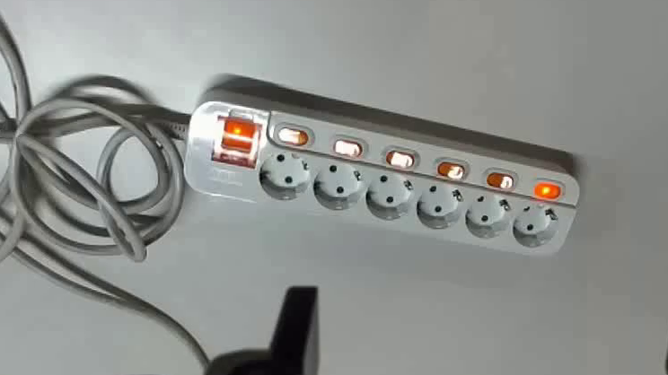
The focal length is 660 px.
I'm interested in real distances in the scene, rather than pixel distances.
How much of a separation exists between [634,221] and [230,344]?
1.278 feet

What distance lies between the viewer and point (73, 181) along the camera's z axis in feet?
1.78

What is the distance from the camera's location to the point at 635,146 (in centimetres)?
56.4

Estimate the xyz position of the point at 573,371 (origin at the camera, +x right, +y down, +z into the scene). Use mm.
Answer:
(246, 189, 651)

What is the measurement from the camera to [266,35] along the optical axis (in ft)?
1.68

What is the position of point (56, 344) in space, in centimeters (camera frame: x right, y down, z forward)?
(-24.7, 14.0, 59.4)

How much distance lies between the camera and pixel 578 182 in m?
0.57

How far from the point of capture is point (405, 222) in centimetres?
52.9

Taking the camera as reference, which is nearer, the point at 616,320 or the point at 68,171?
the point at 68,171

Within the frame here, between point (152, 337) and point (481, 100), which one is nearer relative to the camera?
point (481, 100)

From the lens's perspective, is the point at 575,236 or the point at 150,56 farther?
the point at 575,236

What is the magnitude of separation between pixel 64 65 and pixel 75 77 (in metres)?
0.01

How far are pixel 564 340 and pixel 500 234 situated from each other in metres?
0.17

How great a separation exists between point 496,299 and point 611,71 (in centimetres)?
22.7

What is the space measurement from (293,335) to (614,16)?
0.48m

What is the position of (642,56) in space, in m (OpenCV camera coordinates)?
(0.253, -0.108, 0.535)

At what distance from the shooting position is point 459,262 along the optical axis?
0.59m

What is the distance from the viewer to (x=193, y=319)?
0.59 metres

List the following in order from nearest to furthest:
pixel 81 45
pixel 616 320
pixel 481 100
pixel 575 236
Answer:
pixel 81 45 < pixel 481 100 < pixel 575 236 < pixel 616 320

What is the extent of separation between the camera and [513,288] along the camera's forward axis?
0.61m

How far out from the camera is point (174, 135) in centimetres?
51.9

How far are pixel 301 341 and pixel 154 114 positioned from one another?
16.86 inches

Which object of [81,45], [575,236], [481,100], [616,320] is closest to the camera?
[81,45]
